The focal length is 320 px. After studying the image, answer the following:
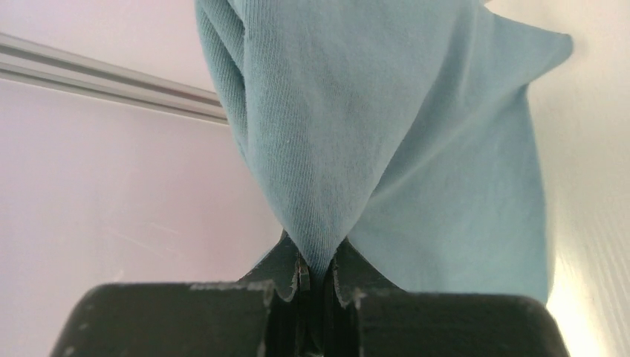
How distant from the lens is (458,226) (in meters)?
0.256

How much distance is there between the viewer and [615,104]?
0.790ft

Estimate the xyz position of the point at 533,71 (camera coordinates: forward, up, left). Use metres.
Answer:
(0.260, 0.090, -0.174)

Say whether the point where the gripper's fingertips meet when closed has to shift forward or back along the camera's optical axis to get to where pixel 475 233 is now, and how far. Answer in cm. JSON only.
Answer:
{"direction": "forward", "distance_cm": 11.6}

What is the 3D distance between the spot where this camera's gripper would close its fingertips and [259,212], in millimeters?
354

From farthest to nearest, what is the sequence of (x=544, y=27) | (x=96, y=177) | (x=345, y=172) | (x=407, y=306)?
1. (x=96, y=177)
2. (x=544, y=27)
3. (x=345, y=172)
4. (x=407, y=306)

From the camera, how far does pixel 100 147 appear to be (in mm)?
350

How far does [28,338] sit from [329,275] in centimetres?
34.7

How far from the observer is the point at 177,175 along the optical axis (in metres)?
0.408

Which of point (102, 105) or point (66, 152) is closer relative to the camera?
point (66, 152)

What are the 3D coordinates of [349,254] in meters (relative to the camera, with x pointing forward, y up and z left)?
(0.094, -0.021, -0.008)

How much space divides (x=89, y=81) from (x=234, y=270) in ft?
0.925

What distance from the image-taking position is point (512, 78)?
249mm

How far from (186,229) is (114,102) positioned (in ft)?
0.562

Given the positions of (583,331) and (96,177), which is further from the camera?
(96,177)

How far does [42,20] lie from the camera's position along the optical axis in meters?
0.280

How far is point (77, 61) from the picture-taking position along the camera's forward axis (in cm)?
33.0

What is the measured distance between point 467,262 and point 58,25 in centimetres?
41.6

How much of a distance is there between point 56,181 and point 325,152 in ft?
1.112

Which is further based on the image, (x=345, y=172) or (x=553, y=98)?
(x=553, y=98)

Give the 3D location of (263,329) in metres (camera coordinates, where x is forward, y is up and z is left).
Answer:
(0.031, -0.014, 0.006)

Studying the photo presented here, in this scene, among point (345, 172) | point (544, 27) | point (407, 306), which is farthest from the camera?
point (544, 27)

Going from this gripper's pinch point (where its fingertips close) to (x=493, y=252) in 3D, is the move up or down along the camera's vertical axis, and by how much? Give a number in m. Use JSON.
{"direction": "down", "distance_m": 0.043}

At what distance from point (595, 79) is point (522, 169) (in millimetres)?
85

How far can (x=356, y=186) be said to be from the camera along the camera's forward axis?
113mm

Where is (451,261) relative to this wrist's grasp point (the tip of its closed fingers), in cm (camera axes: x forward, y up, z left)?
(10.5, -4.6, -10.5)

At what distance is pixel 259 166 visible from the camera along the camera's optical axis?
10.0 centimetres
